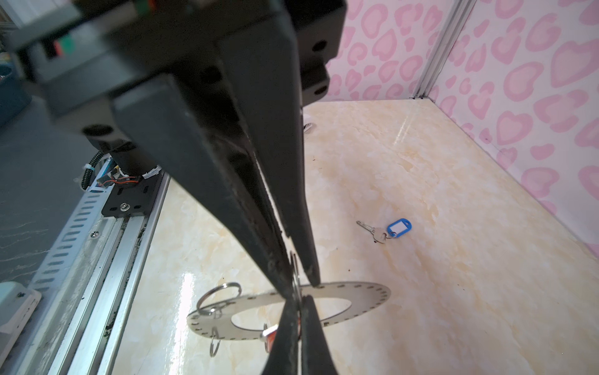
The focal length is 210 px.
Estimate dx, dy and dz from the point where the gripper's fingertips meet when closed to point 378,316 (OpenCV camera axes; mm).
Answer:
(105, 104, 177)

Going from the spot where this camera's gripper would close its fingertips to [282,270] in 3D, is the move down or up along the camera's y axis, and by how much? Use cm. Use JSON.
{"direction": "up", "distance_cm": 2.2}

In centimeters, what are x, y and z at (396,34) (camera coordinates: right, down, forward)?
(28.2, -40.8, 59.7)

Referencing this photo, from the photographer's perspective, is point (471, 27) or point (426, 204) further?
point (471, 27)

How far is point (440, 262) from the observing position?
0.32m

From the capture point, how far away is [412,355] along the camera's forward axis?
0.25 meters

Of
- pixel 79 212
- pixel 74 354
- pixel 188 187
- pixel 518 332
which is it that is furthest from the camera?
pixel 79 212

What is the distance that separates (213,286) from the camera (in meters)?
0.28

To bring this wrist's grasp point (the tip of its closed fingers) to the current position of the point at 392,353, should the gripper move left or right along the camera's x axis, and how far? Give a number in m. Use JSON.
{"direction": "right", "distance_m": 0.112}

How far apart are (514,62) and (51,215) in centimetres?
92.9

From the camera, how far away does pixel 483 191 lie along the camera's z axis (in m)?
0.42

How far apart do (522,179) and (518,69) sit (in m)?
0.23

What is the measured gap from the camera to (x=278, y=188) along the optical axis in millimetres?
67

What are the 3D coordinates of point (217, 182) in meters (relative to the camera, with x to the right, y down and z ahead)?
(-0.024, -0.002, 0.063)

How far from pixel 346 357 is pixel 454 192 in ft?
1.16

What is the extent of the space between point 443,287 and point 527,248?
18.3 cm

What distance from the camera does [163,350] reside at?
238 millimetres

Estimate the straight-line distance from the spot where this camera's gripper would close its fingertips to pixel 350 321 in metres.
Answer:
0.21

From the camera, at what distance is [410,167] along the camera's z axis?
1.491 ft

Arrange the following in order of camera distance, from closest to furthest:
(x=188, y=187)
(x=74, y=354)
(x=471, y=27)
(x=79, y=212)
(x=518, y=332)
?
(x=188, y=187) → (x=74, y=354) → (x=518, y=332) → (x=79, y=212) → (x=471, y=27)

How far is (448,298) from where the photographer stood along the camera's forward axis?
11.42 inches

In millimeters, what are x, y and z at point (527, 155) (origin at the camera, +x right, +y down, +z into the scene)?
(495, -66, 452)

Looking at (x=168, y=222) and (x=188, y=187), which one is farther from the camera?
(x=168, y=222)

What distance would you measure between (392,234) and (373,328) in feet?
0.45

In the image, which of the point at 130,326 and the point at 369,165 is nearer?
the point at 130,326

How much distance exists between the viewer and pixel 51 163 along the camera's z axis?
1.309 feet

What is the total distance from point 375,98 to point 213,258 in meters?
0.69
